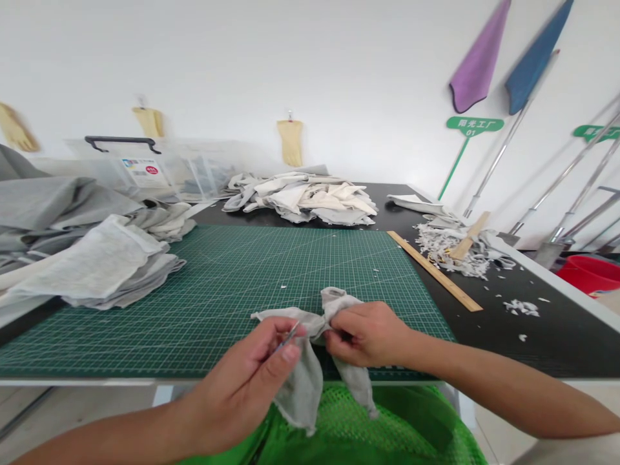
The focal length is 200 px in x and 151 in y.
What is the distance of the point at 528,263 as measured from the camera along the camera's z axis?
0.454 metres

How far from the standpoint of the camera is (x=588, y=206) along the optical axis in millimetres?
1244

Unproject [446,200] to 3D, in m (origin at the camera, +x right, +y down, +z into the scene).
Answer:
(0.945, -0.299, 1.259)

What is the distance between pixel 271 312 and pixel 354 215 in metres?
0.458

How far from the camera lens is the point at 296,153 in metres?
1.160

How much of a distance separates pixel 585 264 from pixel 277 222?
2333mm

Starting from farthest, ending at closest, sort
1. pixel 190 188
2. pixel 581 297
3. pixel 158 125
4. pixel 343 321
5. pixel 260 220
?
pixel 158 125 → pixel 190 188 → pixel 260 220 → pixel 581 297 → pixel 343 321

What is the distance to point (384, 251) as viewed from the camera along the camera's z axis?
0.500 metres

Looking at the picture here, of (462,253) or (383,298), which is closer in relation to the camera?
(383,298)

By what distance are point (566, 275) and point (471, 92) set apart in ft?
6.084

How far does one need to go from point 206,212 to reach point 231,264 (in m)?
0.704

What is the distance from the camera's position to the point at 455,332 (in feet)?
0.941

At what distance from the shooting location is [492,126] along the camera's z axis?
0.964m

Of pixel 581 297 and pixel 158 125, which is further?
pixel 158 125

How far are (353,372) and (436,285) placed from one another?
26.4cm

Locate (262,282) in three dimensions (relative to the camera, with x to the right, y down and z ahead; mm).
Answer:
(-91, 132, 409)

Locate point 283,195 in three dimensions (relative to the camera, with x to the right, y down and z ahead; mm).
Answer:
(-86, -173, 708)

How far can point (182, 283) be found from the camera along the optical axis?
422 mm

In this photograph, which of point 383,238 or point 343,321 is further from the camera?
point 383,238

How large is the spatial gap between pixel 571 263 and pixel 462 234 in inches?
69.48

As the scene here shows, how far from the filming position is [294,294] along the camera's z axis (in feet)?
1.230

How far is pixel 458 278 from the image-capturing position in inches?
16.03

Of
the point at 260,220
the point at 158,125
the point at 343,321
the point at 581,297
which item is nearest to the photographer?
the point at 343,321
